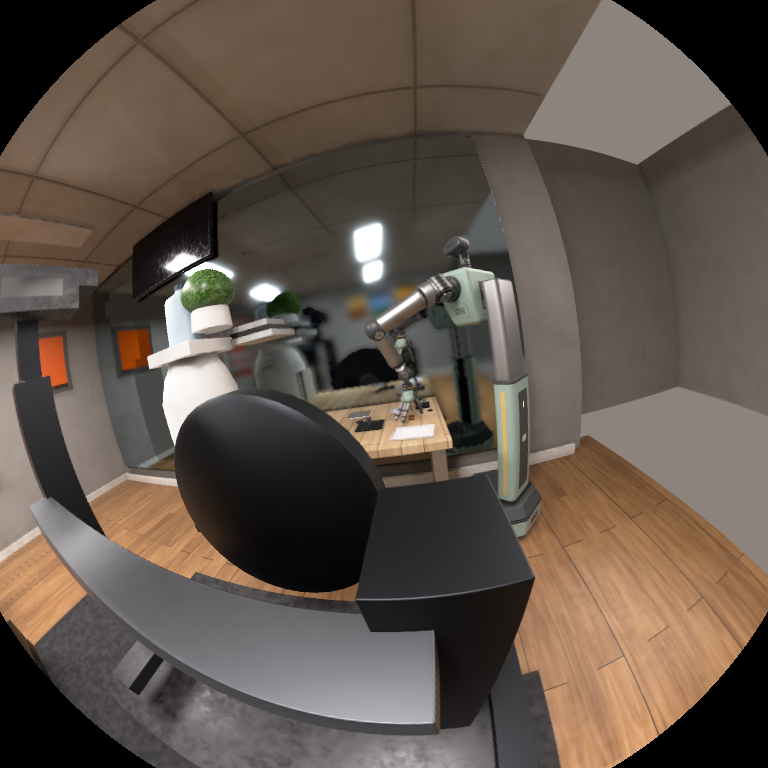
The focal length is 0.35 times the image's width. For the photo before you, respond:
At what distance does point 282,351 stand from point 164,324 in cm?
148.4

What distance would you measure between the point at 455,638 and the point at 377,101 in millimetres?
2465

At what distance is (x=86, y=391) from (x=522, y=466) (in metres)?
5.13

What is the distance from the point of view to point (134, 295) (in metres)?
1.96

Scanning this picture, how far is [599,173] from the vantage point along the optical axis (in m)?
2.00

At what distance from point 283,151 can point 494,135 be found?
186.3 centimetres

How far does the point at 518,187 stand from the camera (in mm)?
1634

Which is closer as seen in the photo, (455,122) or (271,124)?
(271,124)

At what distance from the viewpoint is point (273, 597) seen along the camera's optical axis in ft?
2.95

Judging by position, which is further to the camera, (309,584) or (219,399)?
(309,584)

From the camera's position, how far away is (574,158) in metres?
2.01

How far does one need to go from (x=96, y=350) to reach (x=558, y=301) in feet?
19.02

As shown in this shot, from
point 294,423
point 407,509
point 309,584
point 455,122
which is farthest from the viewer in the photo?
point 455,122

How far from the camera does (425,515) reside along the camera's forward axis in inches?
8.66

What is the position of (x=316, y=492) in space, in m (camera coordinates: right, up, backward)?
(-0.191, -0.307, -0.705)

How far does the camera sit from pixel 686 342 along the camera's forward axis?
2.10 meters

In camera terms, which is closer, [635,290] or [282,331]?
[282,331]

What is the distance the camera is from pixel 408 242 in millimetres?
1741

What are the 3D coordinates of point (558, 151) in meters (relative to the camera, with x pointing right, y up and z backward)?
(2.279, 3.037, -2.031)

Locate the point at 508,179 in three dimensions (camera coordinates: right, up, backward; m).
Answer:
(1.044, 1.715, -1.629)

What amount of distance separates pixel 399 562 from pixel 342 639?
8.3cm

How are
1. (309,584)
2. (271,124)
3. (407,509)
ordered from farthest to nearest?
(271,124), (309,584), (407,509)

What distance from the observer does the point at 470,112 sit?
4.232 feet
